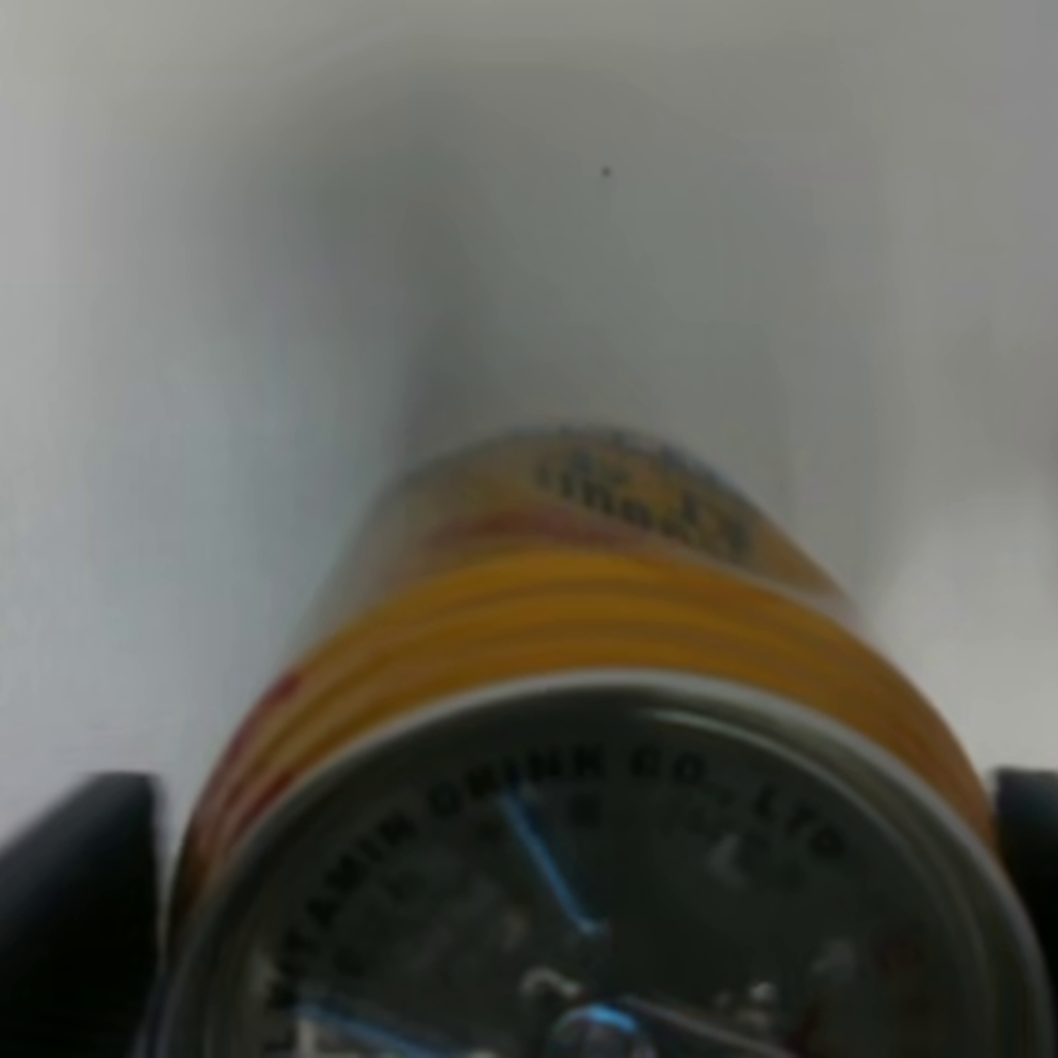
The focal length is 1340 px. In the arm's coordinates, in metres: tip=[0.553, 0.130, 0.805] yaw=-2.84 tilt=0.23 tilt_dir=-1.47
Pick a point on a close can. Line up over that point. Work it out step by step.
Close can: pixel (602, 660)
Where the gripper would land: (579, 864)
Error right in the picture ≈ -0.002 m
Error up in the picture ≈ 0.028 m
Picture right, in the arm's axes = (cos(yaw), sin(yaw)) = (cos(-2.84), sin(-2.84)) = (-0.955, -0.297)
Picture up, in the arm's axes = (-sin(yaw), cos(yaw)) = (0.297, -0.955)
Move = error right × picture right + error up × picture up = -0.002 × (-0.955, -0.297) + 0.028 × (0.297, -0.955) = (0.010, -0.026) m
Target = tip + move = (0.553, 0.130) + (0.010, -0.026) = (0.563, 0.104) m
Distance to move = √(0.010² + (-0.026)²) = 0.028 m
Lined up before the move (within 0.02 m)? 0.028 ≥ 0.02, so no
